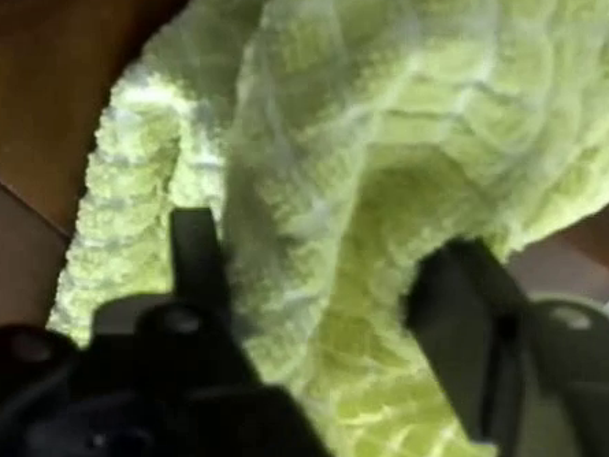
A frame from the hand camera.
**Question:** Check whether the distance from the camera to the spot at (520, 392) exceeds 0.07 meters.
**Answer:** yes

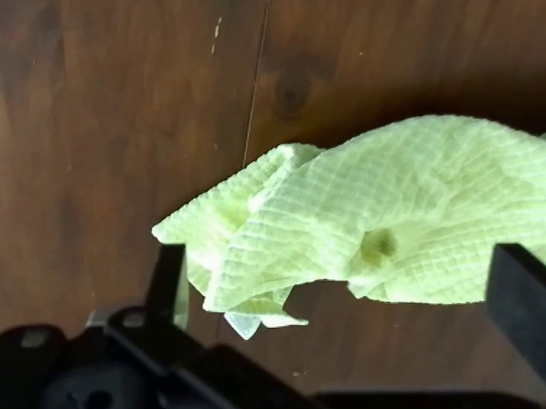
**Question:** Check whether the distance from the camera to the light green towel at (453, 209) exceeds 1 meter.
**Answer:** no

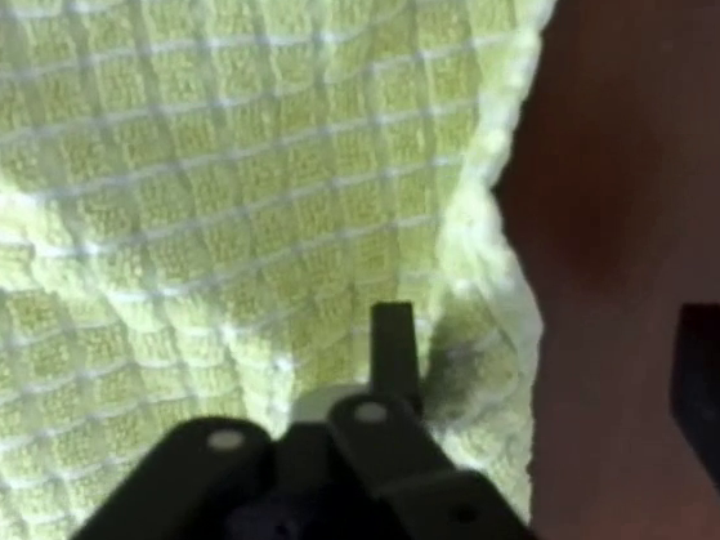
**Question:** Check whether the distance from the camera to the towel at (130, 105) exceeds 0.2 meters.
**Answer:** no

